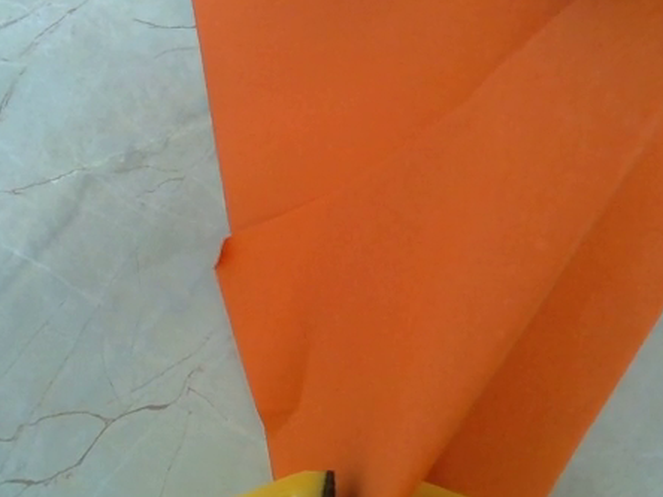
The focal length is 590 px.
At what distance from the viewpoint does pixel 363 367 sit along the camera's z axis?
0.098 meters

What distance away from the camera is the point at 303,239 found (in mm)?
108

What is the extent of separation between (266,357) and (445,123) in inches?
2.12

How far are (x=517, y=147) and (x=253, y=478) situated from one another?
0.074 m

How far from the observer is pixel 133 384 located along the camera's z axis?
10.8cm

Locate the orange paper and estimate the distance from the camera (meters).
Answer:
(471, 218), 0.101 meters

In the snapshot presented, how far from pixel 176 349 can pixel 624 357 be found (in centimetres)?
7.9

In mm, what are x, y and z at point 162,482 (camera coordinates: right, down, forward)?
(-30, 42, 103)

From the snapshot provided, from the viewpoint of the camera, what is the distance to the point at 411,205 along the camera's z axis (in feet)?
0.344

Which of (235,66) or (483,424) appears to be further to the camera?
(235,66)

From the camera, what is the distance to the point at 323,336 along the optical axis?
0.337 ft

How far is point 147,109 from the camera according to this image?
0.392ft

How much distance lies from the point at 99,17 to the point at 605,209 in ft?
0.353

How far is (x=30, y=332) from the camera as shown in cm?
11.3

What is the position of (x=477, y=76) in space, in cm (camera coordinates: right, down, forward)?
(2.7, -3.2, 11.1)

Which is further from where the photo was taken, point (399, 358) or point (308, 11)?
point (308, 11)

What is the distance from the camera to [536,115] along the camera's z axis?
4.09 inches
